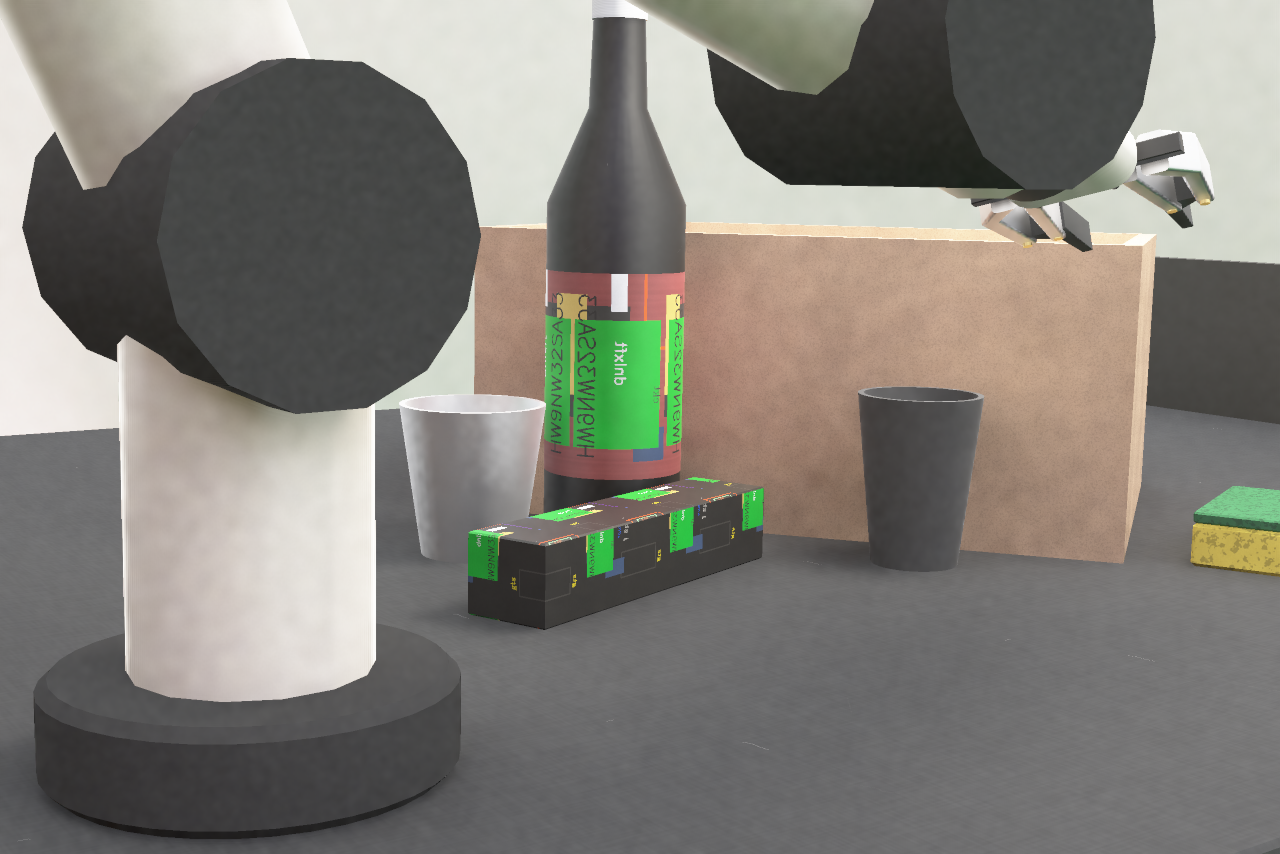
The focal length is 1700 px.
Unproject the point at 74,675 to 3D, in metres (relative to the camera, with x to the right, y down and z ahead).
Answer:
(-0.185, 0.081, 0.555)

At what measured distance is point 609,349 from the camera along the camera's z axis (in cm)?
89.8

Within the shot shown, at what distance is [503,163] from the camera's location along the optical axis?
4380 millimetres

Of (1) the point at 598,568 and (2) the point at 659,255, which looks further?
(2) the point at 659,255

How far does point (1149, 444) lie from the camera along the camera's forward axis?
4.402 feet

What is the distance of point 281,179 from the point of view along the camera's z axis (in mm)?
493

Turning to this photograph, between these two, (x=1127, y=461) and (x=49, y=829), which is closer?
(x=49, y=829)

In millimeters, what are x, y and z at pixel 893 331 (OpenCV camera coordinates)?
(140, -53, 934)

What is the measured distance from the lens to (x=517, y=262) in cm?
99.9

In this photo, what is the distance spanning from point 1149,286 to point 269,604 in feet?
2.27

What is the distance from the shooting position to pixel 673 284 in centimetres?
90.9

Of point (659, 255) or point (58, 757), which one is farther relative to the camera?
point (659, 255)

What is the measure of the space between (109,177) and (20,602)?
1.131ft

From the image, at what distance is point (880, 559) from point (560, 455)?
180 millimetres

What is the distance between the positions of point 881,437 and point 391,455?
18.08 inches

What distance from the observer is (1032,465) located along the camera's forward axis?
920 mm

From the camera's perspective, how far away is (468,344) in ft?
14.79
